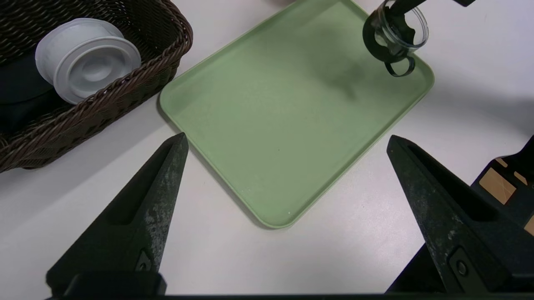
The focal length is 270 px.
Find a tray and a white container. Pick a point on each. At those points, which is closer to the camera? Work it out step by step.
Tray: pixel (270, 124), depth: about 39.9 cm
White container: pixel (87, 67), depth: about 30.9 cm
Compare the depths: 30.9 < 39.9
Closer: white container
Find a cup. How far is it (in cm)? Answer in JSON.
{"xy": [394, 35], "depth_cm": 32.3}
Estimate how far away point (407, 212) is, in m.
0.373
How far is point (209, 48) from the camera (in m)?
0.437
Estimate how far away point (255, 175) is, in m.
0.372
